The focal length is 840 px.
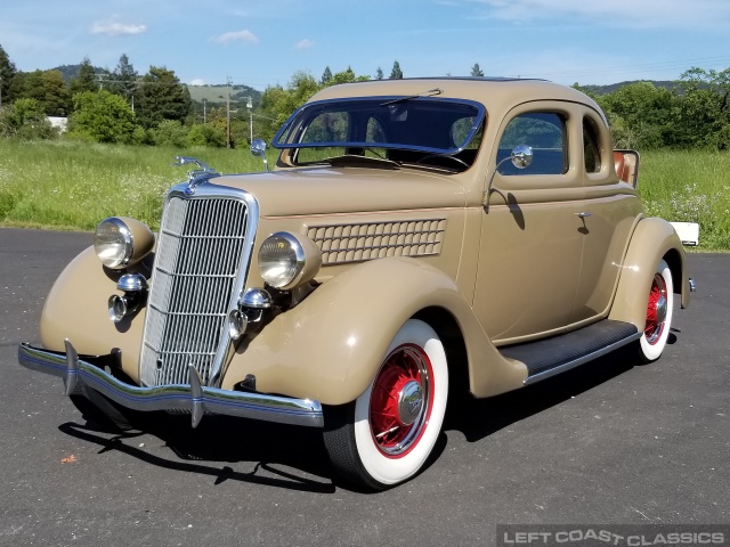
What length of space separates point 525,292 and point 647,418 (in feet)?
3.33

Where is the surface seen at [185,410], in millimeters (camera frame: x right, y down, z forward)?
(-751, 574, 3506)

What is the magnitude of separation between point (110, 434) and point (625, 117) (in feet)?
193

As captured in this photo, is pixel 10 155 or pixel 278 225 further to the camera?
pixel 10 155

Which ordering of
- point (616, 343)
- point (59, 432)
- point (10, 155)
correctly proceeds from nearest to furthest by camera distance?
point (59, 432), point (616, 343), point (10, 155)

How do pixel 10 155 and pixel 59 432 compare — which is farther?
pixel 10 155

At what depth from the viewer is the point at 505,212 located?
185 inches

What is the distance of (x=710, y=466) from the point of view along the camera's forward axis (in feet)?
13.4

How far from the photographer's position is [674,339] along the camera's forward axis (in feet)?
22.8

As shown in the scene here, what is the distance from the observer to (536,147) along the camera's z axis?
205 inches

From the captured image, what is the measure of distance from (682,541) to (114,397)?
245 cm

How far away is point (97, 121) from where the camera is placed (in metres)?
73.8

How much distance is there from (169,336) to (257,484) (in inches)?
31.1

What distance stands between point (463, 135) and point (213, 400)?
2.22 metres

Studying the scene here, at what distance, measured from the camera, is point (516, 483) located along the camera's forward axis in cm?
385

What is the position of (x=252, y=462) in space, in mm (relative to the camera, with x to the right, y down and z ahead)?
(-544, 914, 4062)

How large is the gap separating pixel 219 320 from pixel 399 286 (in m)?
0.82

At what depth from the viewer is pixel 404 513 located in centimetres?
351

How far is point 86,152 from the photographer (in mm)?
30688

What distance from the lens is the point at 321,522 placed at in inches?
134

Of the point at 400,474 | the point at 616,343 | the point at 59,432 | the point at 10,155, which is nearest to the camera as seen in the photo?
the point at 400,474

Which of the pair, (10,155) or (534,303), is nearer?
(534,303)

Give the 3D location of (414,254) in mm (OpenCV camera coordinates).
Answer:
(255, -97, 4305)
